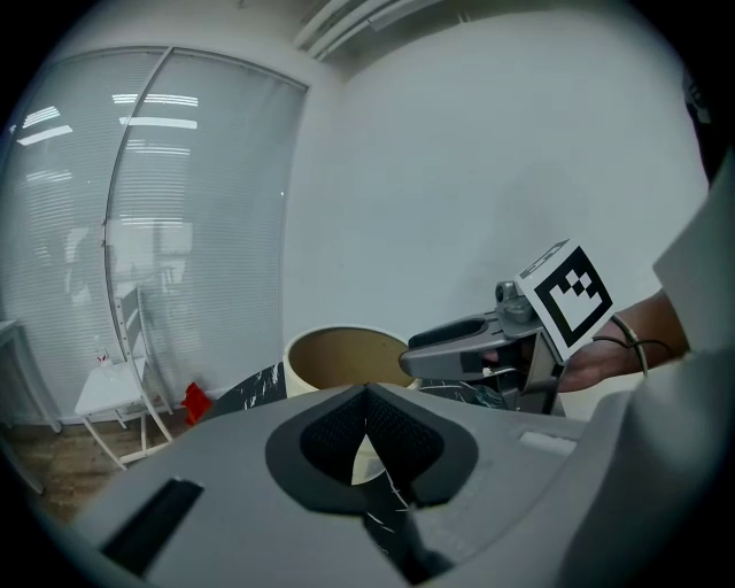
Looking from the camera, how much further away is pixel (x=292, y=270) than pixel (x=219, y=281)? Tell me briefly. Just about 26.1 cm.
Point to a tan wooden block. I don't see any tan wooden block in this image.
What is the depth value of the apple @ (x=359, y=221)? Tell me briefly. This photo doesn't show any apple.
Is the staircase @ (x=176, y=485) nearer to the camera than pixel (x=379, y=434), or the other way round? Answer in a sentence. I'd need a view that shows the staircase, and this one doesn't.
